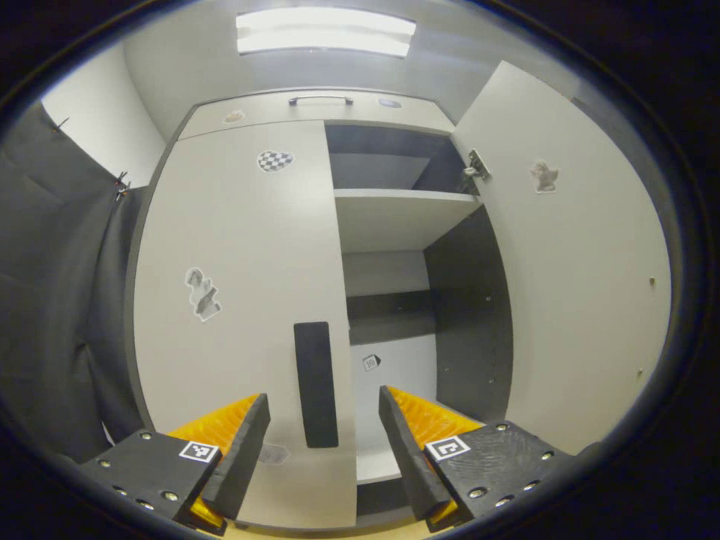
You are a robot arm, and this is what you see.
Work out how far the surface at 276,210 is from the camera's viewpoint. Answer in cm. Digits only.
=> 27
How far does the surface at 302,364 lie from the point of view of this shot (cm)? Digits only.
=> 20
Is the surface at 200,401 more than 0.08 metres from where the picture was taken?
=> Yes.
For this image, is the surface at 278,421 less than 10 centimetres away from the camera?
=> No.
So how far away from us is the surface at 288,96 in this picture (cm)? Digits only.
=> 36
